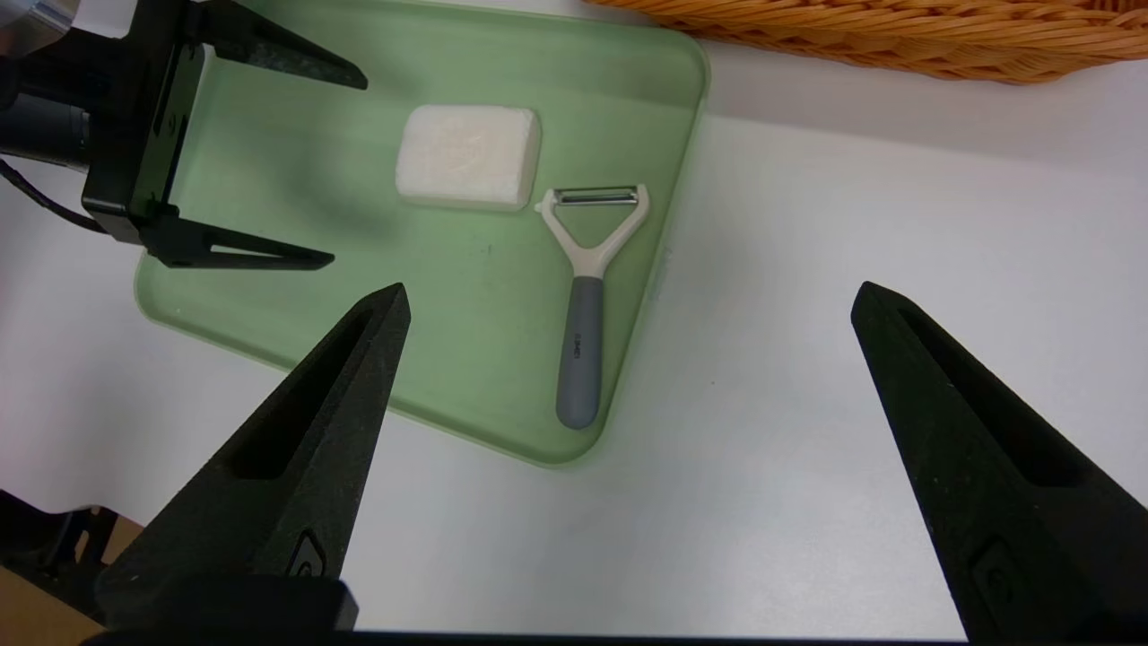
Pulling the green tray located at (284, 178) toward the side edge of the photo it's farthest from: right or left?
Answer:
right
Ignoring the half of the frame that the part of the green tray located at (284, 178) is in, which half remains to look at, left or right?
Answer:
right
